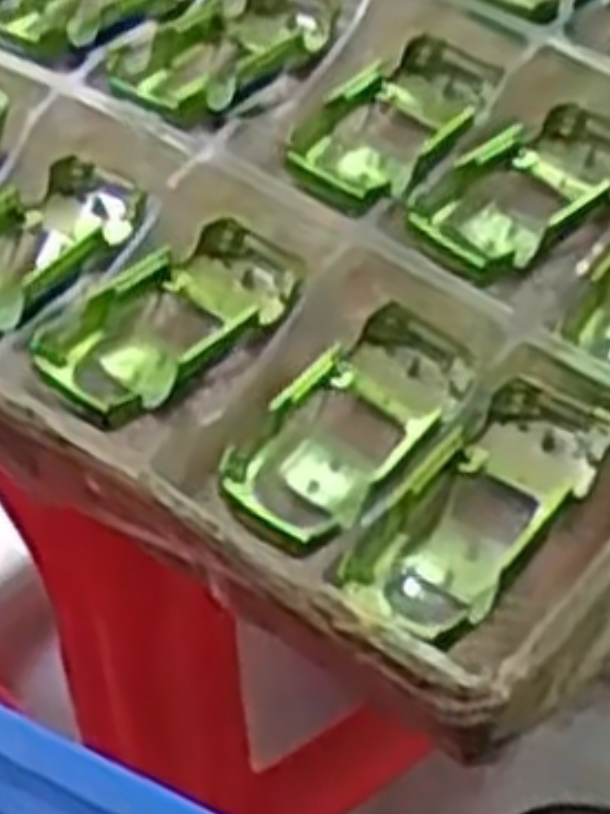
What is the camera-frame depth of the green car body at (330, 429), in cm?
69.3
